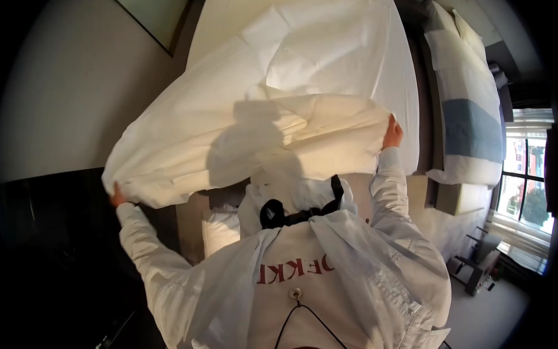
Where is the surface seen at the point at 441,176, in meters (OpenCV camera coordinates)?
(1.343, 0.023, 1.084)

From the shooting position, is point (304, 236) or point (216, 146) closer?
point (304, 236)

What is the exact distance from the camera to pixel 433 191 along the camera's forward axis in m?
1.387

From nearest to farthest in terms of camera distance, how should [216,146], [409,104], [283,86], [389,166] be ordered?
[389,166]
[216,146]
[283,86]
[409,104]

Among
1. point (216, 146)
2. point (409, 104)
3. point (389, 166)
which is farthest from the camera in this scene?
point (409, 104)

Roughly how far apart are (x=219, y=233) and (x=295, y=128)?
0.614 metres

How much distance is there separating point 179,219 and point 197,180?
0.986m

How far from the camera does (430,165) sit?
1.419m

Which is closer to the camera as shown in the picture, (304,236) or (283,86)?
(304,236)

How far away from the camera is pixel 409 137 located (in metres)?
0.814

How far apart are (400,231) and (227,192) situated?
4.082 ft

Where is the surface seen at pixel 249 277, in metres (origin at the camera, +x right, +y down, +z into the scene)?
(-0.036, 0.129, 0.204)

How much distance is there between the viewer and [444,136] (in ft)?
3.606

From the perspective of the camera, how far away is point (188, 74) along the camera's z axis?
57.3cm

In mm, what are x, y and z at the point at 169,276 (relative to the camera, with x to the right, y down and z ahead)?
(-195, 183, 250)

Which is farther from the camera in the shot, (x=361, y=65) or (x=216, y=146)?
(x=361, y=65)

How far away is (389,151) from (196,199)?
138.8cm

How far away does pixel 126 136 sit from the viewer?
459 mm

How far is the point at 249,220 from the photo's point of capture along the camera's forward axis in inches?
19.20

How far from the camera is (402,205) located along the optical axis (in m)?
0.367

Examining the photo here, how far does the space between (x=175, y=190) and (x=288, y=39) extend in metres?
0.794

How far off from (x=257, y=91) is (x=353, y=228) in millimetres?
579

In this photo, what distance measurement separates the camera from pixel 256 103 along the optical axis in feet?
2.104
